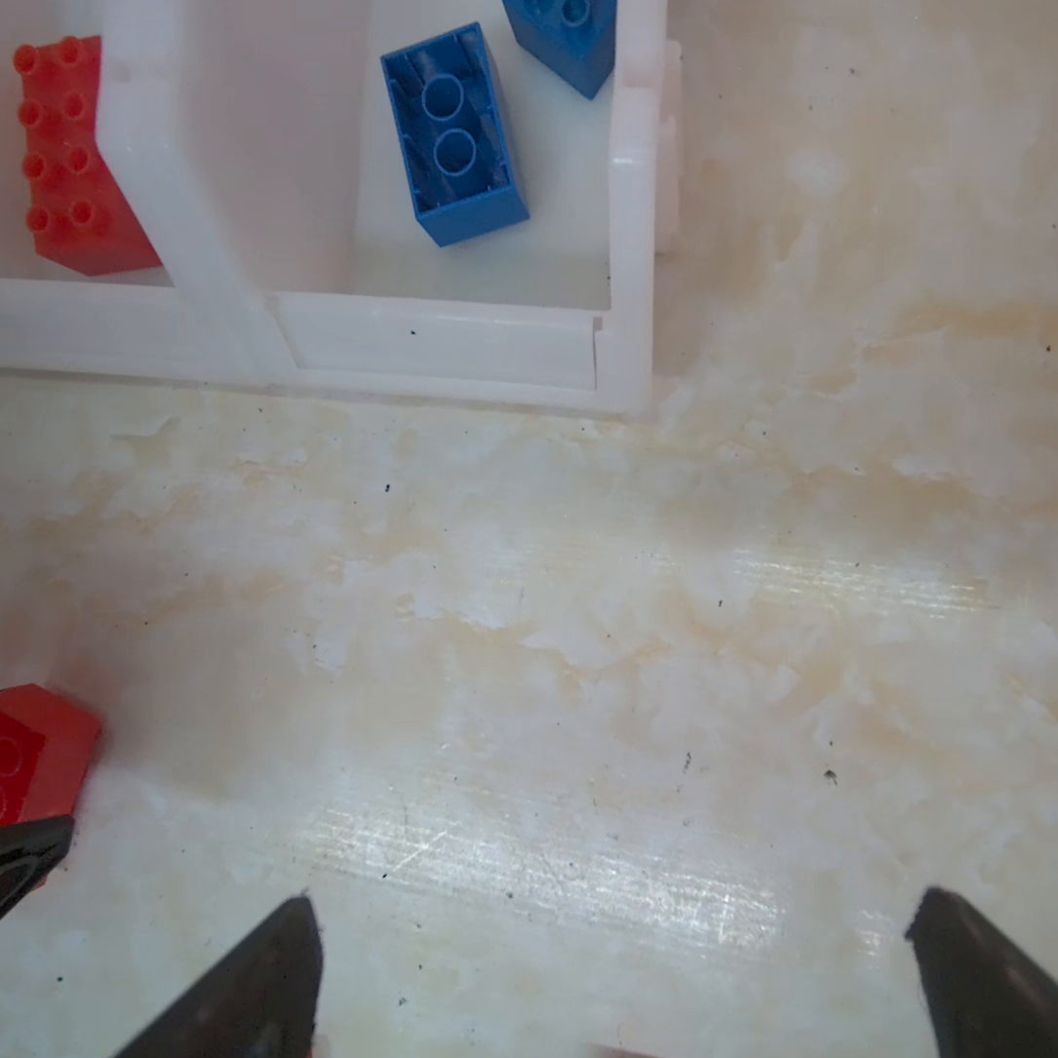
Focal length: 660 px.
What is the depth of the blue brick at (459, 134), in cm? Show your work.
True size ≈ 3.3 cm
Opposite edges: (402, 148), (506, 123)
Size in the image = √((506 - 402)² + (148 - 123)²) = 107 px
Depth = focal length · true size / size in the image = 660 · 3.3 / 107 = 20.4 cm
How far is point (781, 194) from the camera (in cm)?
20.9
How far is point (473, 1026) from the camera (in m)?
0.23
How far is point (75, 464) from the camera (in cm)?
24.5
